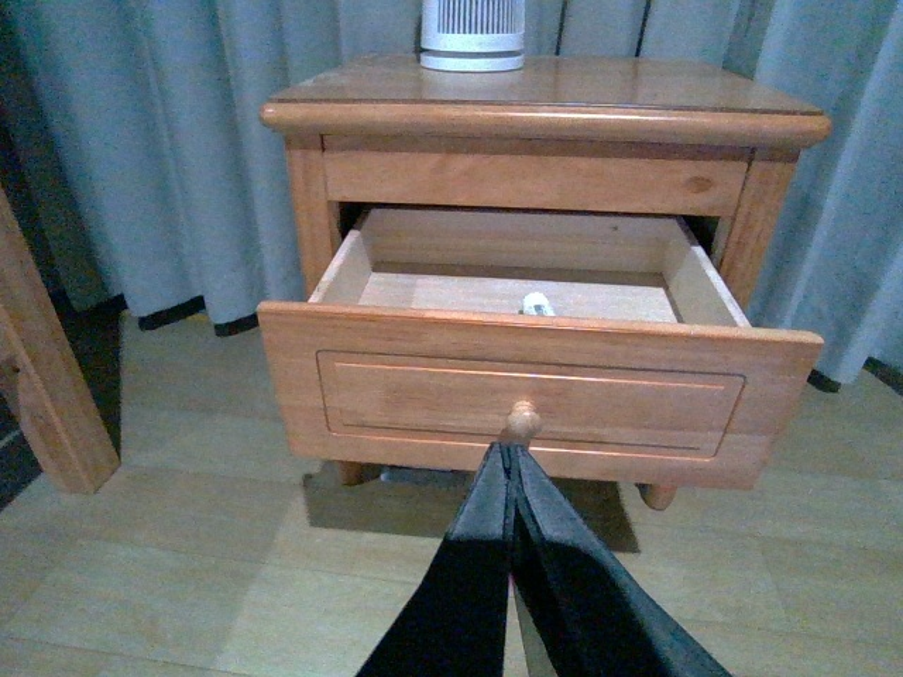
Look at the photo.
What is the forward (approach-axis) distance from the jaw tips to the medicine bottle at [538, 303]? Round it. Reply in plain English. 40 cm more.
What is the forward (approach-axis) distance from the jaw tips to the drawer at [538, 399]? Round it. Reply in plain English. 25 cm more.
Say whether the arm needs to shift left or right to align with the medicine bottle at [538, 303]. Reply in plain English. That's right.
